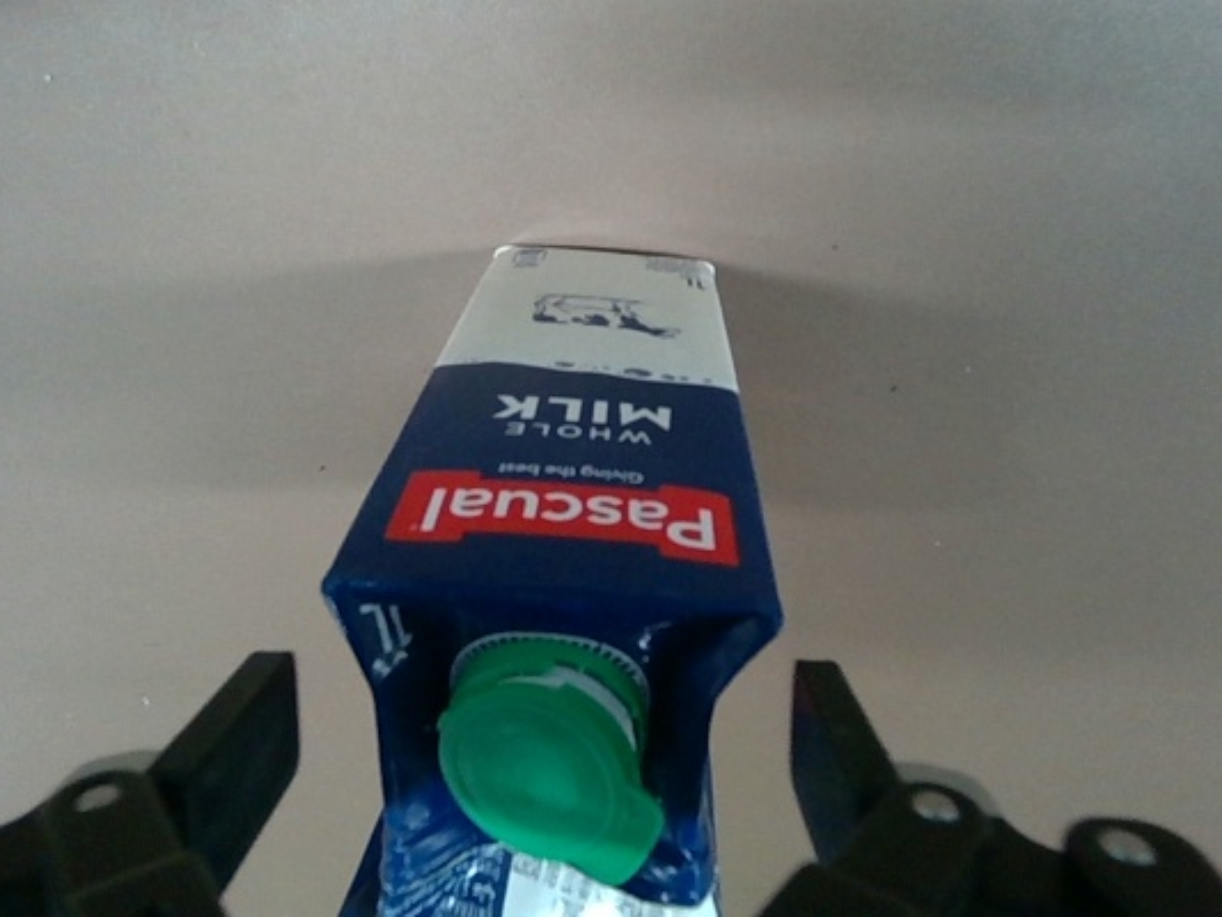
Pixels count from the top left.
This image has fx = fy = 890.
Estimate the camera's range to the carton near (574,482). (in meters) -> ~0.159m
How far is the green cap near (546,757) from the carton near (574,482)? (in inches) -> ~1.9in
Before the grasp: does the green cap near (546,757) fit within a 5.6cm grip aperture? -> yes
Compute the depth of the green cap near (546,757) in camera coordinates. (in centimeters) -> ~12.4cm
